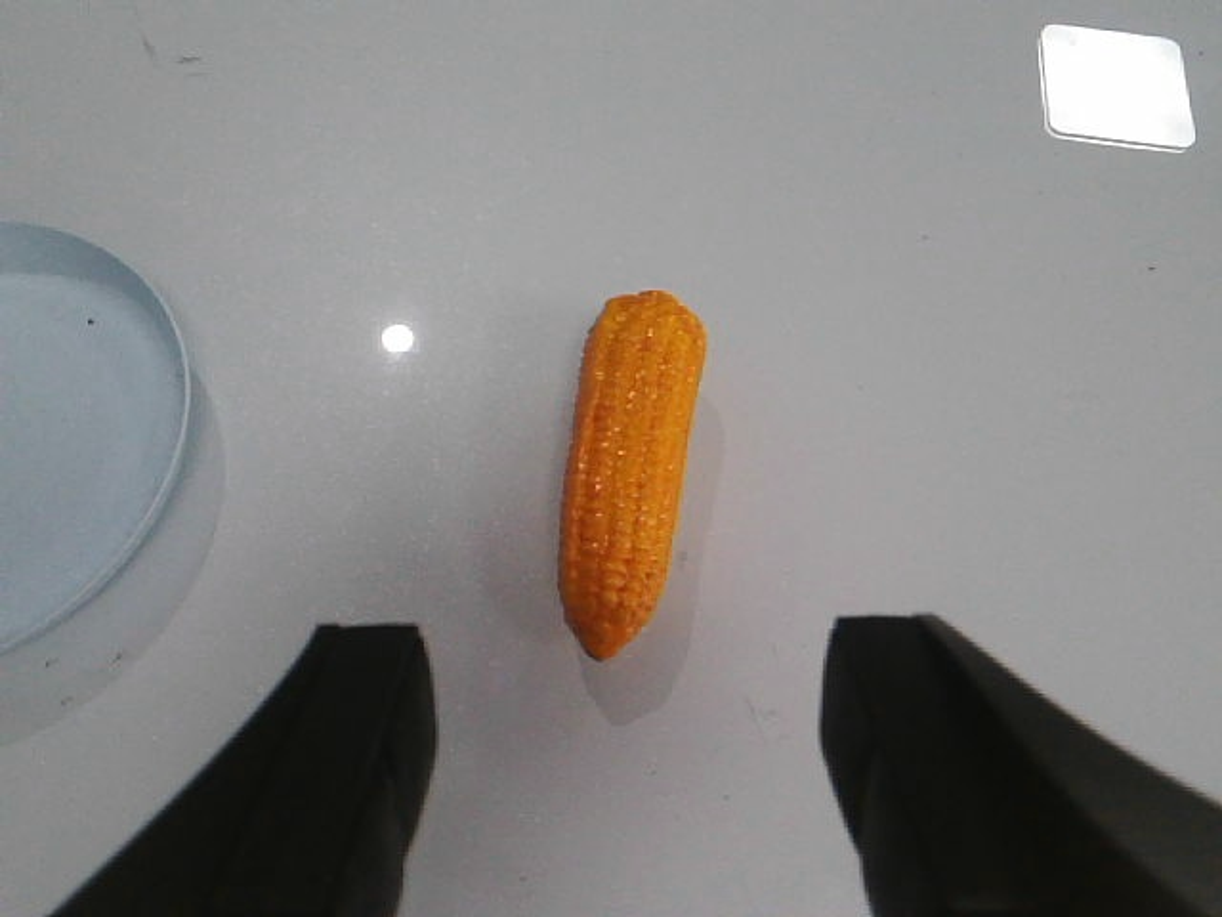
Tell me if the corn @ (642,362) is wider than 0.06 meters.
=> no
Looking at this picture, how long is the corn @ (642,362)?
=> approx. 0.136 meters
